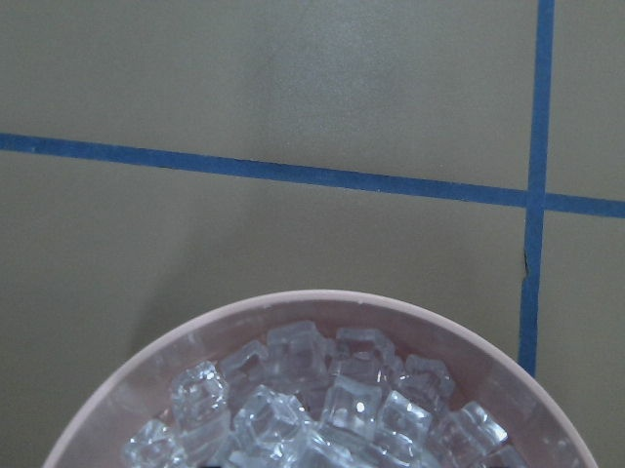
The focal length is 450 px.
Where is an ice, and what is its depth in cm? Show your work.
Position in the image: (154, 448)
Opposite edges: (127, 443), (179, 443)
Size in pixels = 179 - 127 = 52 px
Real size: about 2.1 cm
Depth = focal length * real size / size in pixels = 450 * 2.1 / 52 = 18.2 cm
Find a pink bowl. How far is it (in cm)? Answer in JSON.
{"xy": [486, 377], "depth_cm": 17.3}
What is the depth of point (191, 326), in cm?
15.3
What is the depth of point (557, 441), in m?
0.160
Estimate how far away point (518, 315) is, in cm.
25.0
